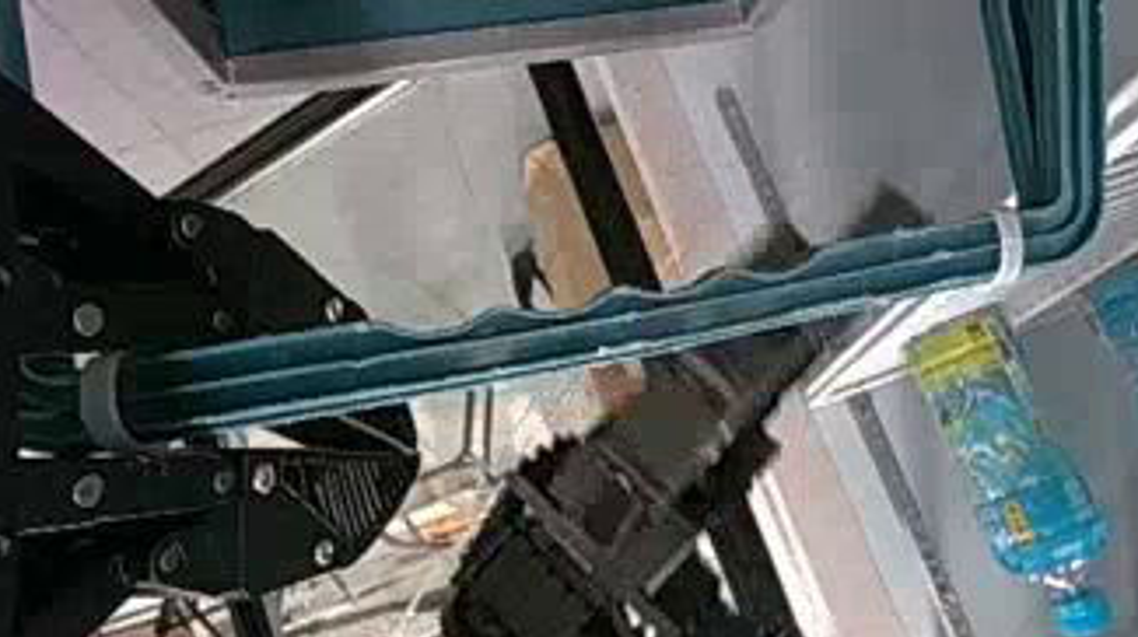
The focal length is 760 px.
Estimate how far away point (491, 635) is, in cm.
36.0
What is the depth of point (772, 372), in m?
0.212
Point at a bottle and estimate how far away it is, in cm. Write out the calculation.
Location: (1045, 523)
Edge pixels: (975, 502), (1066, 456)
Size in pixels = √((1066 - 975)² + (502 - 456)²) = 102 px
Real size ≈ 6.0 cm
Depth = focal length × real size / size in pixels = 760 × 6.0 / 102 = 44.7 cm
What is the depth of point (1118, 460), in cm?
63.9
